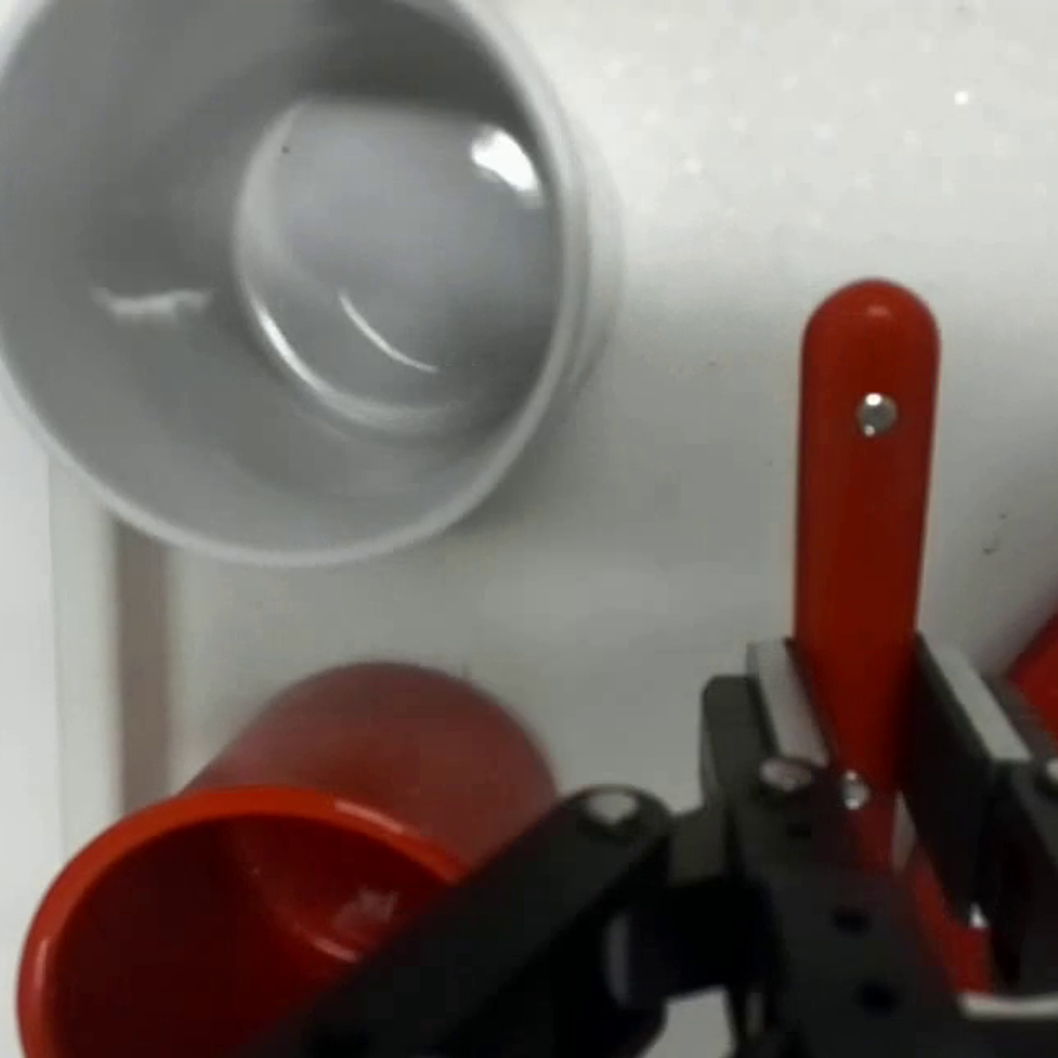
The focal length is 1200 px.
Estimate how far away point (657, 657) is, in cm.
26.4
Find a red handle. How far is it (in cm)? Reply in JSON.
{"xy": [871, 340], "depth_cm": 14.5}
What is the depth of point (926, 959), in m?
0.094
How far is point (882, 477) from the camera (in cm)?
15.1
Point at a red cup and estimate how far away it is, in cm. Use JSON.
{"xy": [232, 895], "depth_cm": 24.8}
